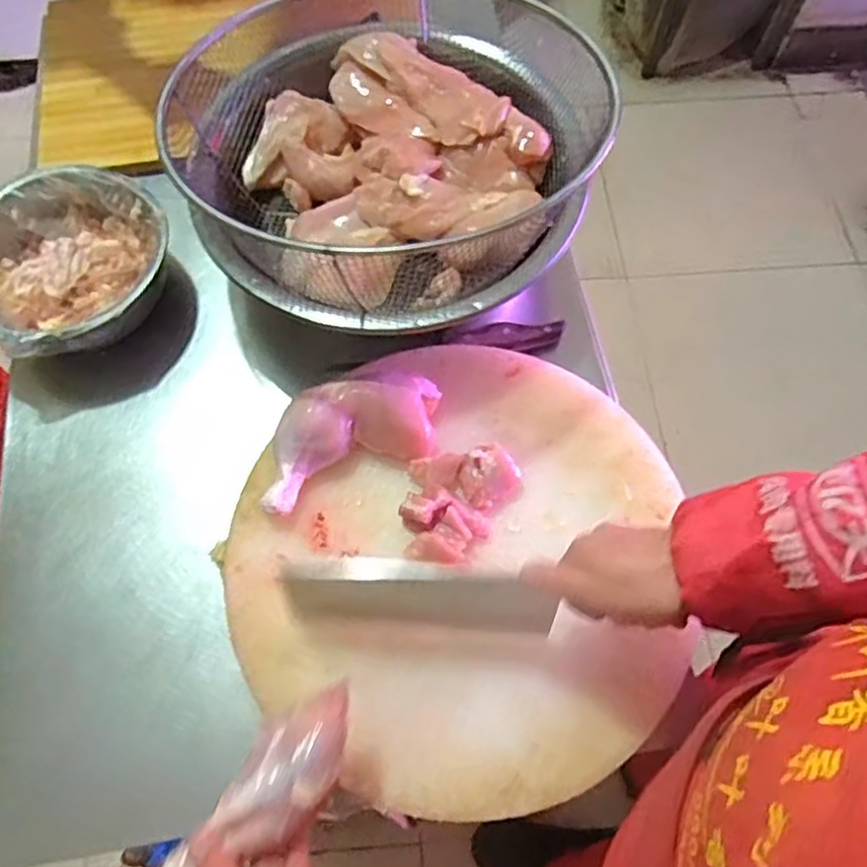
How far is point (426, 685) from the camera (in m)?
0.589
